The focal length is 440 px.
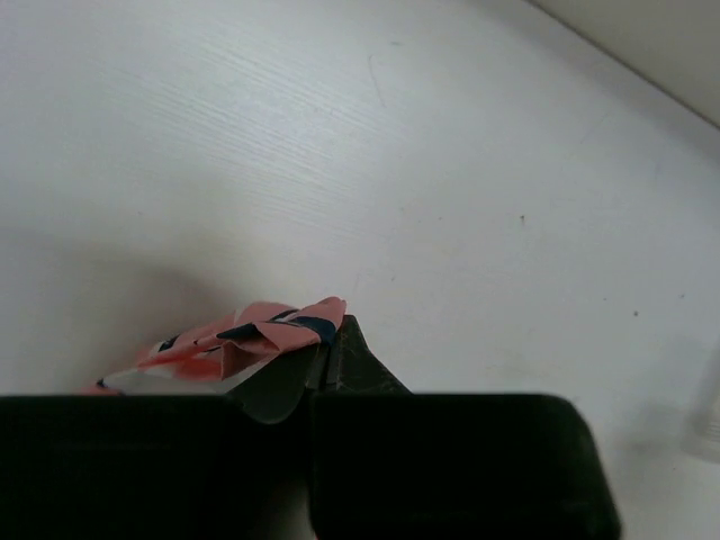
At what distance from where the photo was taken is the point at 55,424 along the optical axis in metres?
0.033

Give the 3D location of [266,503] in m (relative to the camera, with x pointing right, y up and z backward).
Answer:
(-0.011, -0.029, -0.055)

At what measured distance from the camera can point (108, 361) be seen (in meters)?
0.328

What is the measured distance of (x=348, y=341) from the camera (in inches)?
4.54

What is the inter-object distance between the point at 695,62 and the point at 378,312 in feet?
1.113

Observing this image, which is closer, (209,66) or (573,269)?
(209,66)

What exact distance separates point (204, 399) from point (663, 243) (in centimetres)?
57.9

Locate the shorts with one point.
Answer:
[264, 329]

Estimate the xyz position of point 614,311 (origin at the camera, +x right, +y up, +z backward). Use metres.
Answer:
(0.292, -0.041, -0.486)

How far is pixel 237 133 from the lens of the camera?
0.321 metres

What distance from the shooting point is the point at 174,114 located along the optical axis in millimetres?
305

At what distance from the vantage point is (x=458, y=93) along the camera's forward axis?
0.368 metres

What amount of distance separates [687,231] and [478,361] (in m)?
0.294

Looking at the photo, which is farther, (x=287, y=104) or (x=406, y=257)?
(x=406, y=257)

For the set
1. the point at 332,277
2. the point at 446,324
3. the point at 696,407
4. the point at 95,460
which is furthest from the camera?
the point at 696,407

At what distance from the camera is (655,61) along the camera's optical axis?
38.4 cm

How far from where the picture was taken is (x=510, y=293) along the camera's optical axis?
17.07 inches

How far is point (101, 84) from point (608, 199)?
18.00 inches
